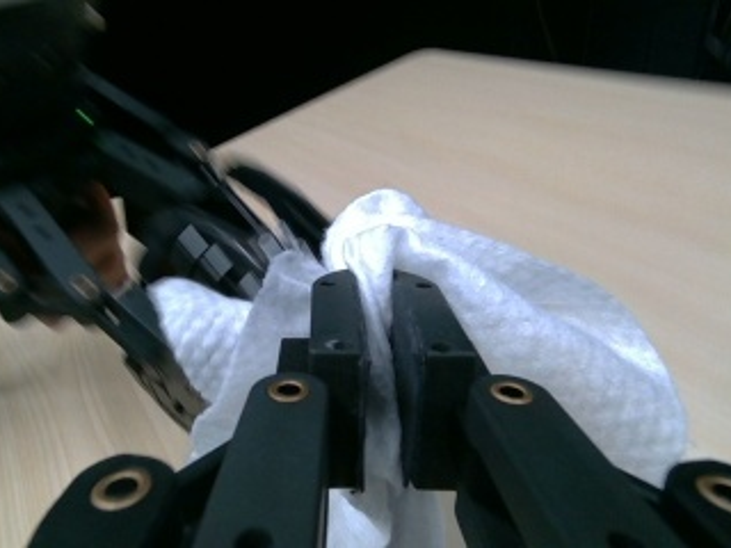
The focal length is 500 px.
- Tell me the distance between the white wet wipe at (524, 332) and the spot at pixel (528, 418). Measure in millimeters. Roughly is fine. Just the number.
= 40
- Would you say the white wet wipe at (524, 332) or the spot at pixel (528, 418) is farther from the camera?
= white wet wipe at (524, 332)
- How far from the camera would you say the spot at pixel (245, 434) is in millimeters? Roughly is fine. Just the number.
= 58
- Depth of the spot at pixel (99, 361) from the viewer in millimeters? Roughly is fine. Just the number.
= 302
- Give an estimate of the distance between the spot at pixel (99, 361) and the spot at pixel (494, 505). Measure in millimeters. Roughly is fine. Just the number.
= 303
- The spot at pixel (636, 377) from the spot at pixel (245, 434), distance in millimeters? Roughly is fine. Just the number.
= 79
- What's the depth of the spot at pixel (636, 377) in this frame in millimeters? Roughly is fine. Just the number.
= 101
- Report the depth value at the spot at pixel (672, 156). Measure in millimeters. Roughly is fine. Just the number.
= 369
